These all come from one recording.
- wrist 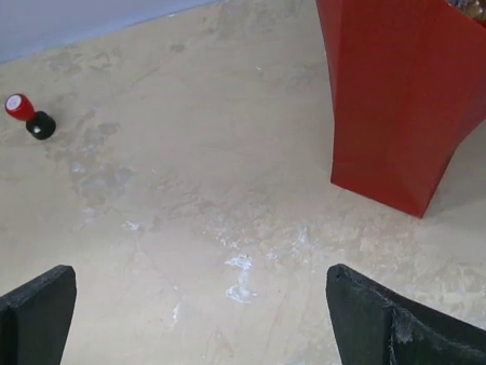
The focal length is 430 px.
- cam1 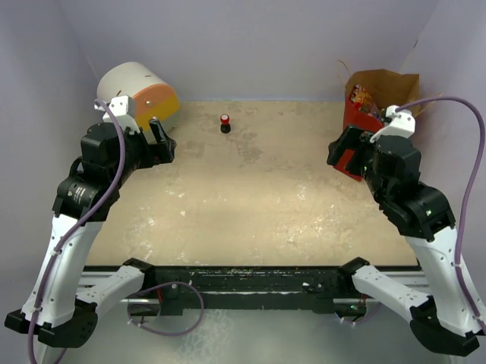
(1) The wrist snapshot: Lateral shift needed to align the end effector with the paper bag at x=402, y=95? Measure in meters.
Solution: 0.16 right
